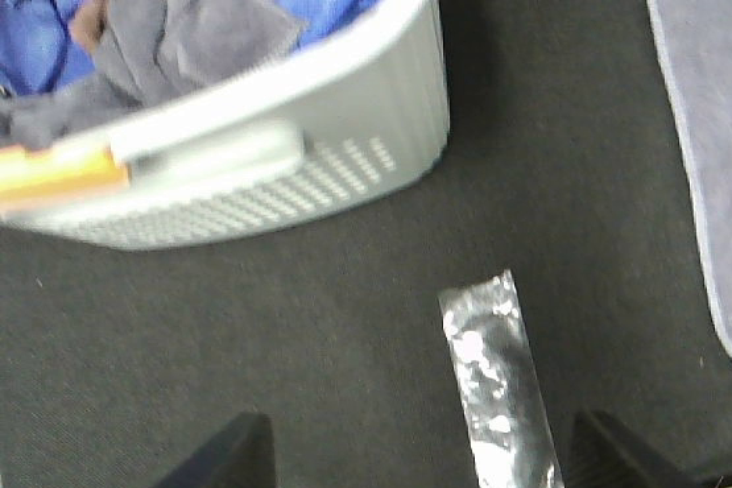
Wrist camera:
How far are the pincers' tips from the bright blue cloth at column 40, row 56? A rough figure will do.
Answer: Distance from the fingertips to the bright blue cloth at column 40, row 56: 361 mm.
